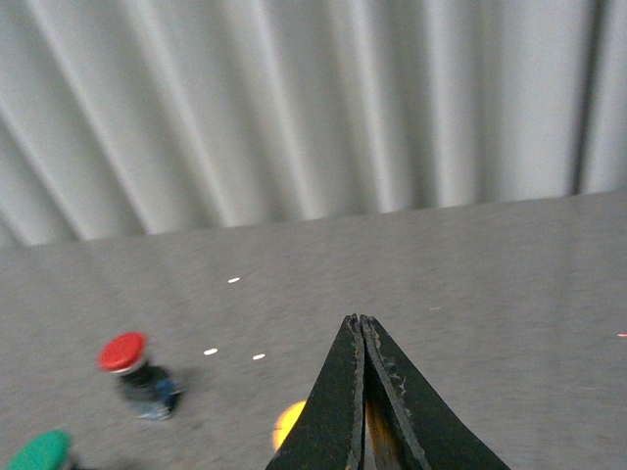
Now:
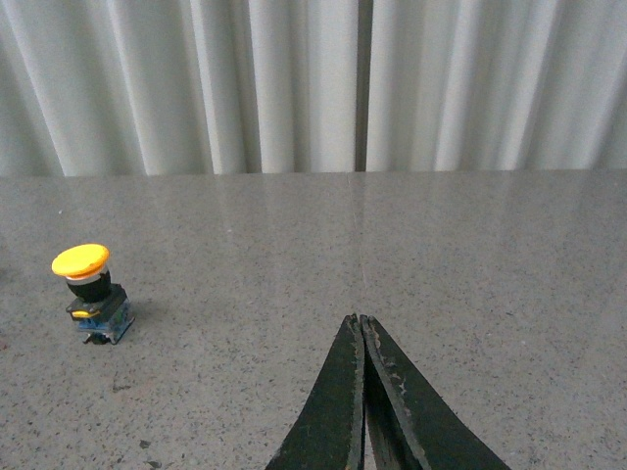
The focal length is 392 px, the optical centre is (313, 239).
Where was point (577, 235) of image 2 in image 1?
out of view
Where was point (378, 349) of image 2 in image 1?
on the gripper
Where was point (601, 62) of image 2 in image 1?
out of view
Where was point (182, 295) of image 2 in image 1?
hidden
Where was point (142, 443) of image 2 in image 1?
out of view
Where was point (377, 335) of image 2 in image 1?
on the gripper
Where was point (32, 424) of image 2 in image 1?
out of view
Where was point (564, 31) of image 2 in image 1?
out of view
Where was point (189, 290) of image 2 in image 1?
hidden
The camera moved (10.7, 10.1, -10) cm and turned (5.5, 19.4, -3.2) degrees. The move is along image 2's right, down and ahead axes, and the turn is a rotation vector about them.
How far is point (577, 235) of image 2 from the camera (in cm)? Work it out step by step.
Match in image 1: out of view, so can't triangulate
Depth ≈ 45.6 cm
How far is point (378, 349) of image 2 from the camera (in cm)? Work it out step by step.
Match in image 1: it moves with the camera, so can't triangulate
Depth ≈ 8.2 cm
